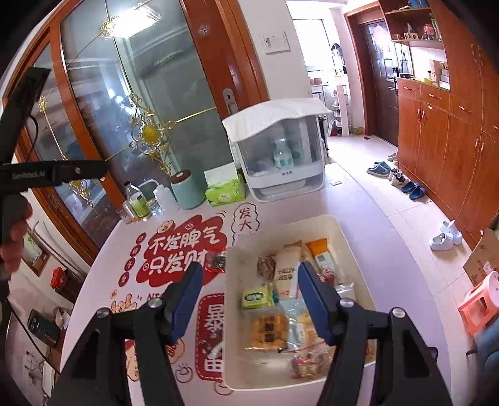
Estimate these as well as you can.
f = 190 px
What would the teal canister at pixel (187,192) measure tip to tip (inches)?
6.1 in.
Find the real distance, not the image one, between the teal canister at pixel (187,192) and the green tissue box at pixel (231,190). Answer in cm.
17.6 cm.
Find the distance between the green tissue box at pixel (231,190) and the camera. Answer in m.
0.666 m.
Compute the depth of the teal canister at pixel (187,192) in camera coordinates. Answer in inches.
27.6 in.
